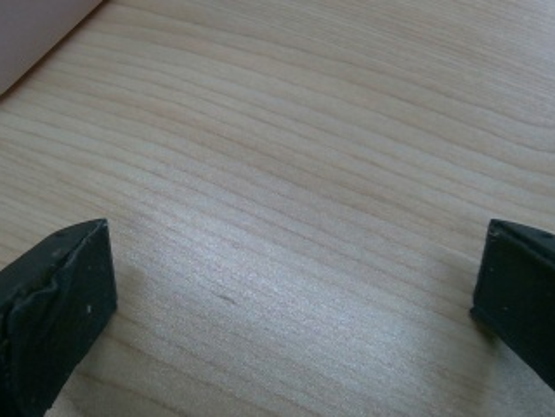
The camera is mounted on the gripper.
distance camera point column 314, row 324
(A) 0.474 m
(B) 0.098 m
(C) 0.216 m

B

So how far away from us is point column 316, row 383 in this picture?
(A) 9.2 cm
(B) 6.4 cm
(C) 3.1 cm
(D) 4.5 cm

A

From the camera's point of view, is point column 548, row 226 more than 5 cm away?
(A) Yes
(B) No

A

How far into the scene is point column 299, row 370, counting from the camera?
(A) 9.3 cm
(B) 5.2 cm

A

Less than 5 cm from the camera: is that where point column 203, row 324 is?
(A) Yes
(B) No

B

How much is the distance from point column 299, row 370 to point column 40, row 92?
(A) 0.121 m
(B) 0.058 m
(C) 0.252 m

A

